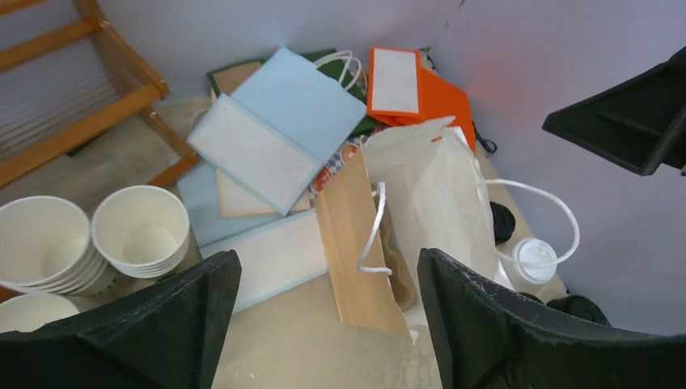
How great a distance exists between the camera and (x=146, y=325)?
0.261 ft

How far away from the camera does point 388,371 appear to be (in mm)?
557

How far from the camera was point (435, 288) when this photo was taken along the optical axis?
131mm

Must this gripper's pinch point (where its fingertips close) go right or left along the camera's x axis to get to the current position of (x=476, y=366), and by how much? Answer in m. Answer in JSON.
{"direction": "right", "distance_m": 0.042}

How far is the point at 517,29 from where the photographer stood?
0.689 meters

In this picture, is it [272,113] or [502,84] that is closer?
[272,113]

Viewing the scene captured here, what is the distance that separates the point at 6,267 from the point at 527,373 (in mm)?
442

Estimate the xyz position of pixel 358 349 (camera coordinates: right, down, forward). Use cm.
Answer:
(1.7, 24.2, 55.4)

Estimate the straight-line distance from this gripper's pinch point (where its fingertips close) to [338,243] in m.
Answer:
0.371

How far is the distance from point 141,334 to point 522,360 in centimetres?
8.2

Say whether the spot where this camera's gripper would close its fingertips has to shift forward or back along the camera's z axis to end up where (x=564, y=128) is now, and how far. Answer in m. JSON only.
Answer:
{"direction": "forward", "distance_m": 0.100}

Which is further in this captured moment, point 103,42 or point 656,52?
point 656,52

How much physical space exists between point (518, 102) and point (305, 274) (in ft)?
1.860

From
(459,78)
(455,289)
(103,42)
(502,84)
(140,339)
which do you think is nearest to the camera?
(140,339)

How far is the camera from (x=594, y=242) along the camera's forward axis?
2.246ft

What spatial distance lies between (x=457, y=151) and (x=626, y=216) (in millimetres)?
433

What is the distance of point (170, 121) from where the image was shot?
0.599 metres

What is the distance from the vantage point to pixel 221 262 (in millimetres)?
127

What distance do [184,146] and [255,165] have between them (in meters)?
0.114

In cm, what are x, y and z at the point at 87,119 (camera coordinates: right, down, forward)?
(-30.3, -9.1, 40.0)

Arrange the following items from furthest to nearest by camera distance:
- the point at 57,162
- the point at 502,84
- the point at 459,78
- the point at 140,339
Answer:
the point at 459,78 → the point at 502,84 → the point at 57,162 → the point at 140,339

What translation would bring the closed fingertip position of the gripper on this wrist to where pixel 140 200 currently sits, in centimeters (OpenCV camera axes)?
(-21.9, -2.2, 22.7)

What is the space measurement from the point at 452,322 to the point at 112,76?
586 mm

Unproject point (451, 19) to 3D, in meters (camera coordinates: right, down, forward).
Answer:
(0.246, -0.424, 0.820)

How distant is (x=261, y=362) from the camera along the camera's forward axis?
19.88 inches

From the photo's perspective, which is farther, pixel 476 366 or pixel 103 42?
pixel 103 42

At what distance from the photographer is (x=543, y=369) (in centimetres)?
6.1
